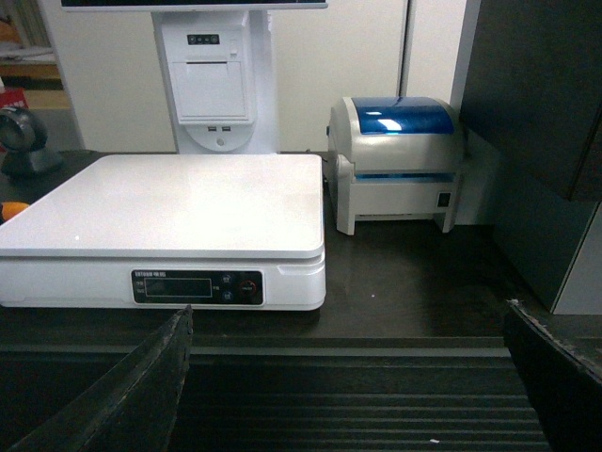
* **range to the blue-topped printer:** 50.0 centimetres
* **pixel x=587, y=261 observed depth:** 36.7 centimetres
